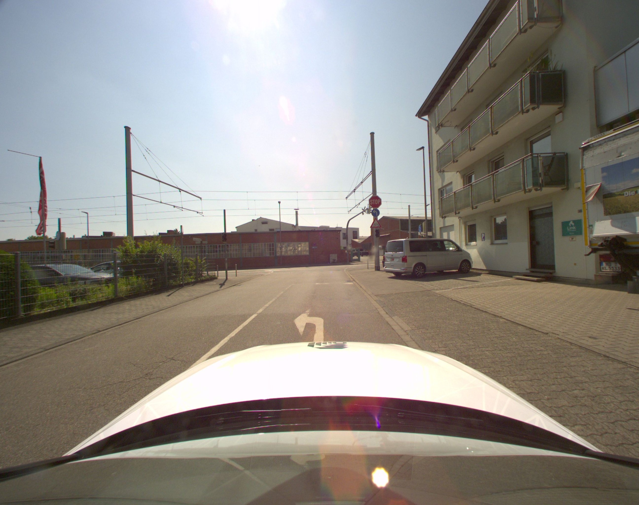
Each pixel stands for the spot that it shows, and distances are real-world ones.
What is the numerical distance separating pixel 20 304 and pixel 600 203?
13.3 meters

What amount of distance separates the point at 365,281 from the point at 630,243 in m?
8.56

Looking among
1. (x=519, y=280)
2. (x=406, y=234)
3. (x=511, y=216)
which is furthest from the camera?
(x=406, y=234)

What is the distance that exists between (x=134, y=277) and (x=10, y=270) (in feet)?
11.8

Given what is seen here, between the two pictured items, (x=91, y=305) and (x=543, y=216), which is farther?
(x=543, y=216)

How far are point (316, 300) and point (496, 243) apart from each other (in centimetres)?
951

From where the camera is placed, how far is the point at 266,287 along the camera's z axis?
37.0 feet

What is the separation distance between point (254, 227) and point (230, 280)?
3939cm

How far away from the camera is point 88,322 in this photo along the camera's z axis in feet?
18.9

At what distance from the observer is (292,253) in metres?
36.3

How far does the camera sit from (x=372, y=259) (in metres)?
42.0

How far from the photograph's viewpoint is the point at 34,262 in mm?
5966

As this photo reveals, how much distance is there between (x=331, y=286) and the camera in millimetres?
10886

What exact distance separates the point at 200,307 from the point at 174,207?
15638 millimetres

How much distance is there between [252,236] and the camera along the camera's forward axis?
35.7 m

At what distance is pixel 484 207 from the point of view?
11550mm

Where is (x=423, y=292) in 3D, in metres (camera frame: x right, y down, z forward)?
(3.35, 1.37, 8.07)

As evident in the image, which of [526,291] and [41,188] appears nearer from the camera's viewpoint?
[526,291]

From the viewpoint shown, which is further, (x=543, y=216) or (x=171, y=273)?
(x=171, y=273)

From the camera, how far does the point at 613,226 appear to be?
4874mm

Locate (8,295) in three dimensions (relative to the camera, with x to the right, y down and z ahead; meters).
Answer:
(-7.33, 1.01, 5.55)

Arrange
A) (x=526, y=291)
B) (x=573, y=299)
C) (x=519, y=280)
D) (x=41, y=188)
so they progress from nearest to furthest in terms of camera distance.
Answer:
(x=573, y=299), (x=526, y=291), (x=519, y=280), (x=41, y=188)

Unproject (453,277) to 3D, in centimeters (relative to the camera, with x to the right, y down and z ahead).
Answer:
(611, 121, 1125)
